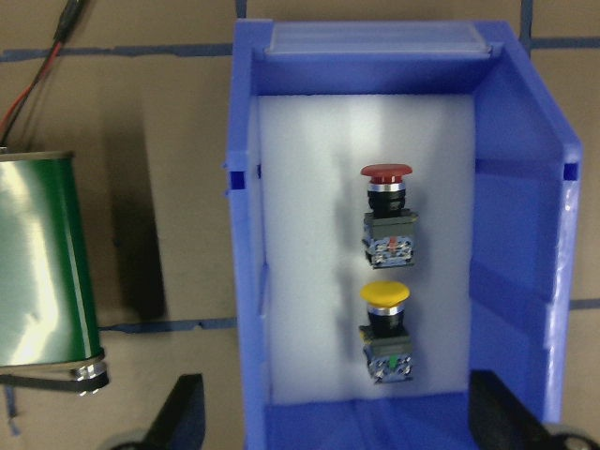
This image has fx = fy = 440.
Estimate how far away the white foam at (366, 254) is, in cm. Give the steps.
Actual size ~ 25.6 cm
Edge pixels: (366, 96), (366, 397)
Size in the image = 397 - 96 = 301 px
Distance from the camera = focal length * actual size / size in the image = 440 * 25.6 / 301 = 37.4 cm
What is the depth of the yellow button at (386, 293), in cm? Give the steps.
Actual size ~ 3.8 cm
Edge pixels: (360, 293), (409, 293)
Size in the image = 409 - 360 = 49 px
Distance from the camera = focal length * actual size / size in the image = 440 * 3.8 / 49 = 34.1 cm
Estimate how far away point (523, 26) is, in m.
0.37
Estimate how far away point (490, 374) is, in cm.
13.9
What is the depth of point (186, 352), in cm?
40.6
